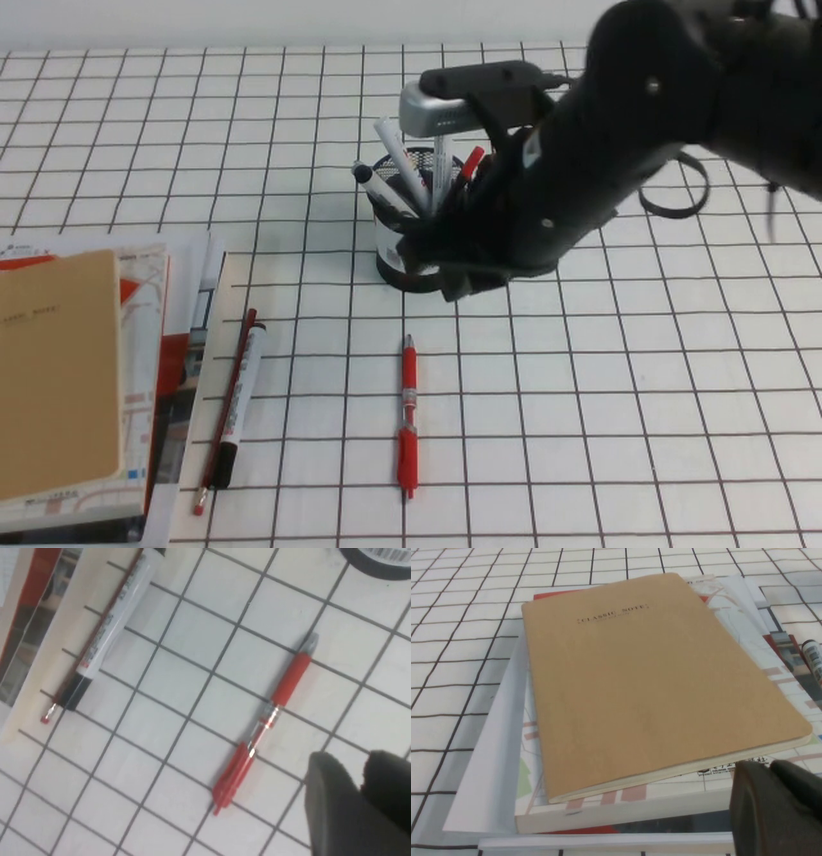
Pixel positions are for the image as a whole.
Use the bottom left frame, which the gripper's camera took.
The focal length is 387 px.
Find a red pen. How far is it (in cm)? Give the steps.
Location: (263, 721)
Endpoints: (215, 806), (314, 633)
Size in the image = √((314 - 215)² + (806 - 633)²) = 199 px
True size ≈ 14.5 cm
Distance = focal length · true size / size in the image = 387 · 14.5 / 199 = 28.2 cm
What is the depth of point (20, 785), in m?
0.337
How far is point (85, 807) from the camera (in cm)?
32.1
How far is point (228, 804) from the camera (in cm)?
28.5
